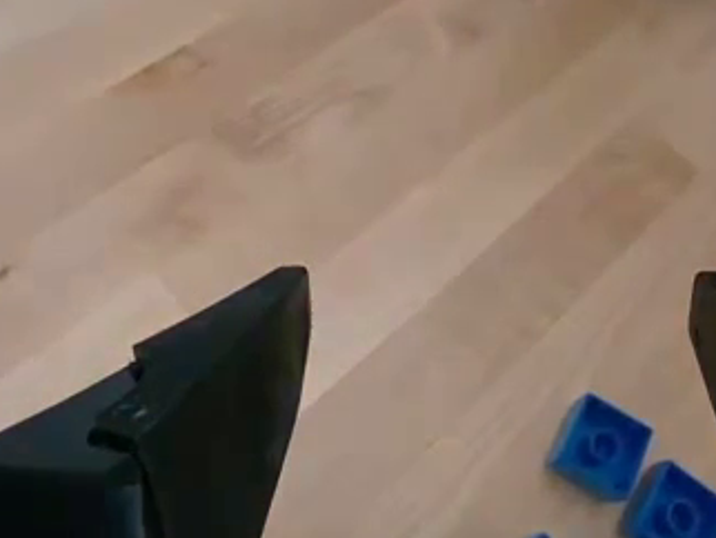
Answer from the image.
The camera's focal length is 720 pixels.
Q1. Suppose the image is mirrored so that its left and right trade places. Is the blue block @ (x=605, y=436) then on the right or left side?
A1. Left

Q2. Would the blue block @ (x=605, y=436) be right of centre in a horizontally flipped copy of this image?
A2. No

